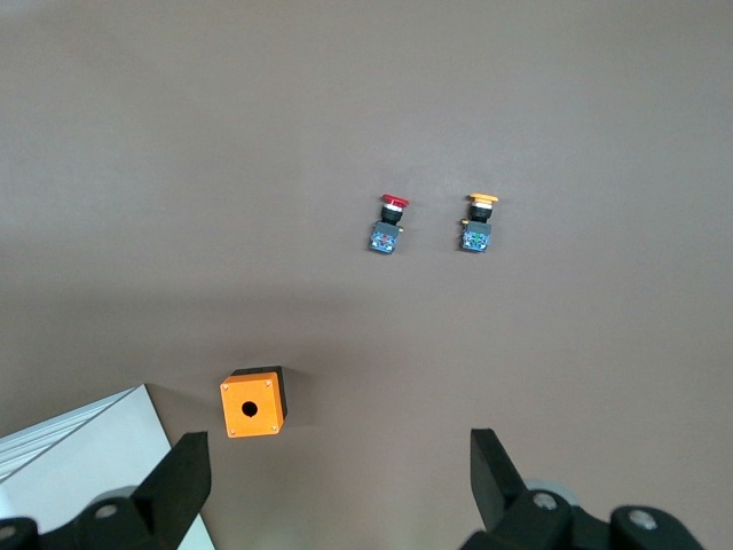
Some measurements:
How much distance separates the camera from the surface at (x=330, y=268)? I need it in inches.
25 in
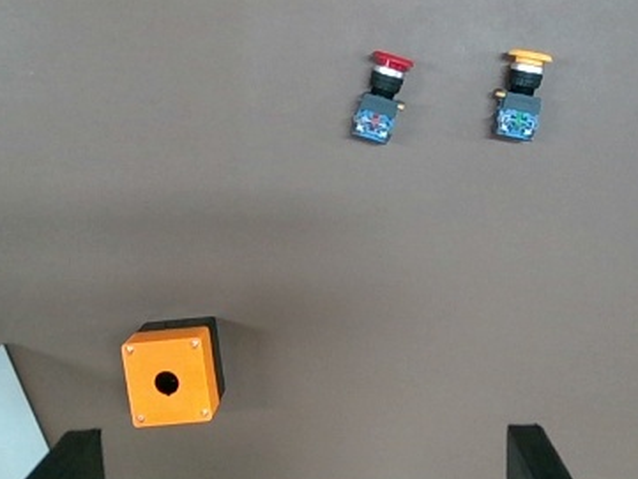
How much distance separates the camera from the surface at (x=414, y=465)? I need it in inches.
27 in
